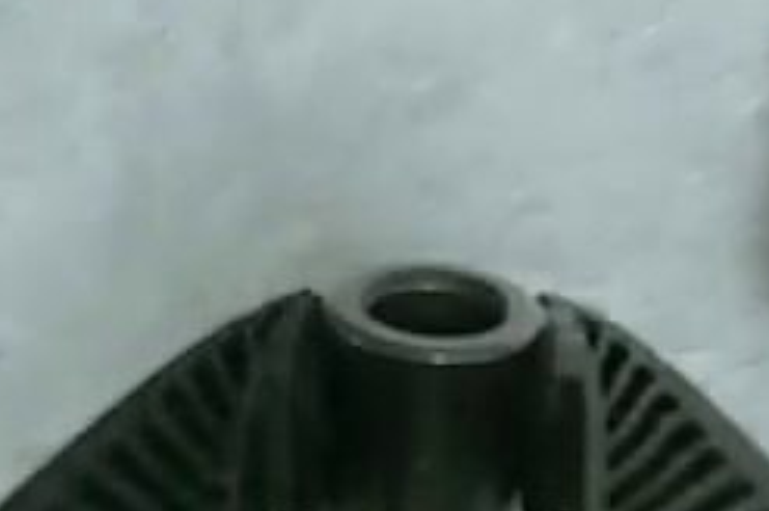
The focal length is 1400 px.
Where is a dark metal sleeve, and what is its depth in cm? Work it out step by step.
Pixel: (431, 353)
Endpoints: (322, 489), (518, 498)
Apparent size = √((518 − 322)² + (498 − 489)²) = 196 px
Real size ≈ 1.7 cm
Distance from the camera = focal length × real size ÷ apparent size = 1400 × 1.7 ÷ 196 = 12.1 cm
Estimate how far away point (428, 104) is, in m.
0.444
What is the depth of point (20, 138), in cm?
49.8
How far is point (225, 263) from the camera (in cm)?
43.7
